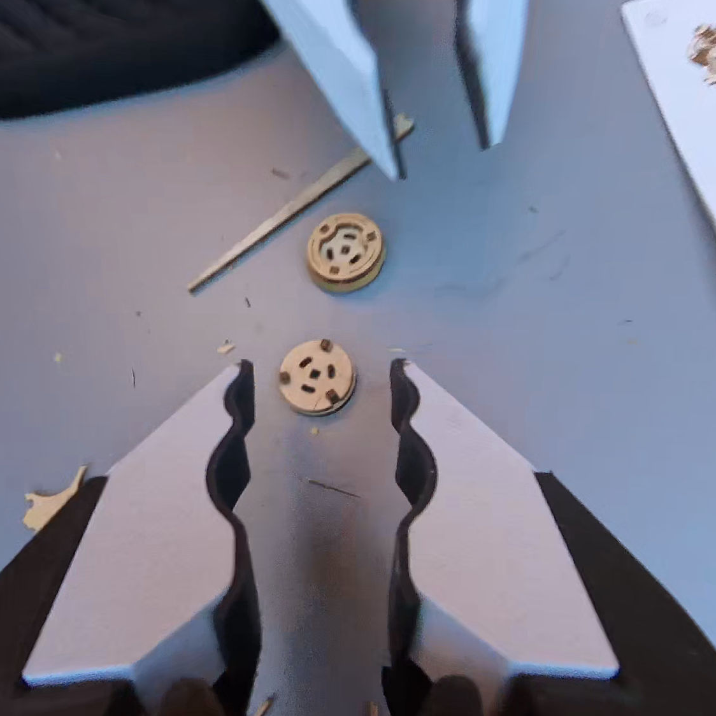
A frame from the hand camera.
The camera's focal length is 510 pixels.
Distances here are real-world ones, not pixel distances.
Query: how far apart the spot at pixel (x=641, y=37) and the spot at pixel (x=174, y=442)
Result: 21.5 centimeters
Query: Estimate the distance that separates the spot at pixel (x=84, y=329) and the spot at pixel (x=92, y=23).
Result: 13.6 centimeters
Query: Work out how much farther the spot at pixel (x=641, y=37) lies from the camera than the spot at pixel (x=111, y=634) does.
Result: 14.1 centimeters
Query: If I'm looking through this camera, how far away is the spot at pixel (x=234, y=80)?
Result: 23.1 centimeters
